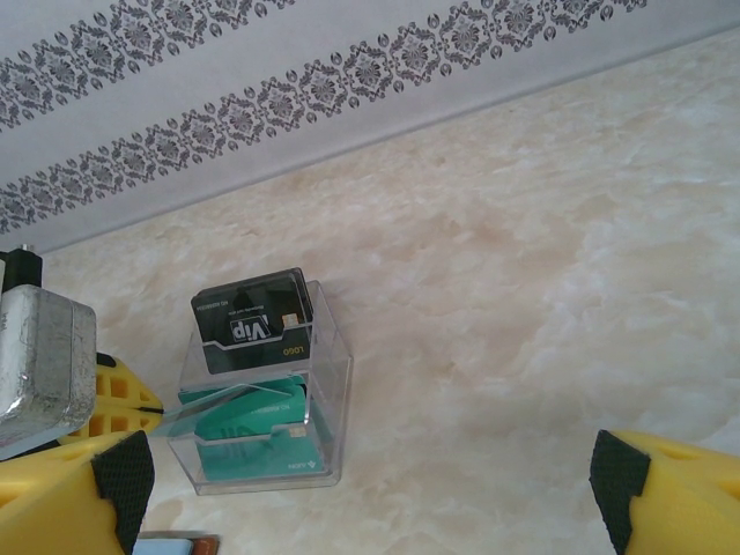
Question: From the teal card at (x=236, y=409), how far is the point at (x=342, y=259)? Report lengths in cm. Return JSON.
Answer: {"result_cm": 18.3}

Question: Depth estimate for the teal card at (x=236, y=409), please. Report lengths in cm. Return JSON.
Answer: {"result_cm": 28.7}

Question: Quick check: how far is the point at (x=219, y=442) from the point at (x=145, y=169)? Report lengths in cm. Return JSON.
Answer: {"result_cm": 50.9}

